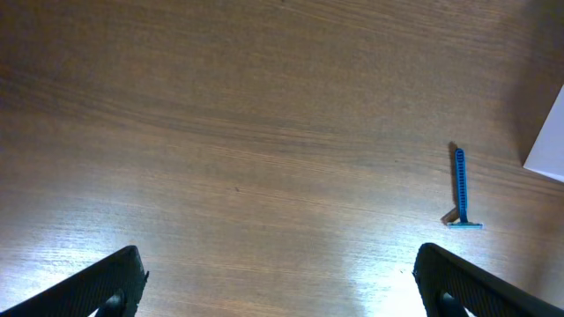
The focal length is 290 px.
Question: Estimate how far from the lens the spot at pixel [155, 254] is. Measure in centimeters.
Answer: 38.6 cm

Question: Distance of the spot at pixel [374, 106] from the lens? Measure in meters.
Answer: 0.373 m

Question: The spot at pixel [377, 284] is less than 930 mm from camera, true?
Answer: yes

